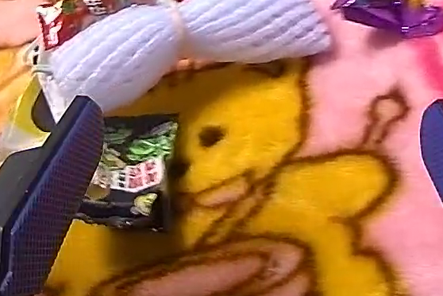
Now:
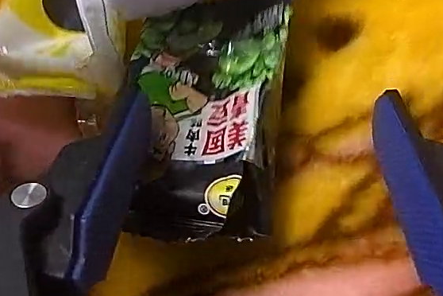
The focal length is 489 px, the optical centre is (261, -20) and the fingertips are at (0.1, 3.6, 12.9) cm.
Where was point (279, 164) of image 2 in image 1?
[174, 209]
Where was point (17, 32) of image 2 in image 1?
[16, 135]
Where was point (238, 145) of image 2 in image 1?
[152, 182]
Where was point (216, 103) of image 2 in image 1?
[132, 166]
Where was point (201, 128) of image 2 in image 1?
[125, 175]
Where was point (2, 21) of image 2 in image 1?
[6, 130]
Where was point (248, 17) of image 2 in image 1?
[148, 128]
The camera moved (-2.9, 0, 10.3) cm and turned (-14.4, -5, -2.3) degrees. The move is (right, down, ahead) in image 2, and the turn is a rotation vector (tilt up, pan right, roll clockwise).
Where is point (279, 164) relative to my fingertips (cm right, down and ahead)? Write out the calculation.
Same point in image 1: (174, 209)
Lens distortion: too large to triangulate
Estimated depth ≈ 12.5 cm
Right of the camera ≈ 0.5 cm
Down from the camera ≈ 5.0 cm
From the fingertips = (right, down, depth) − fingertips = (0.5, 5.0, 12.5) − (0.1, 3.6, 12.9) = (0.4, 1.4, -0.4) cm
If I closed now, would that point be between the fingertips? maybe
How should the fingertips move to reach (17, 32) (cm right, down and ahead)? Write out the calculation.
Same point in image 1: (16, 135)
Lens distortion: too large to triangulate
Estimated depth ≈ 14.9 cm
Right of the camera ≈ -8.2 cm
Down from the camera ≈ 1.7 cm
From the fingertips = (right, down, depth) − fingertips = (-8.2, 1.7, 14.9) − (0.1, 3.6, 12.9) = (-8.3, -1.9, 2.0) cm
If I closed now, would that point be between the fingertips? no
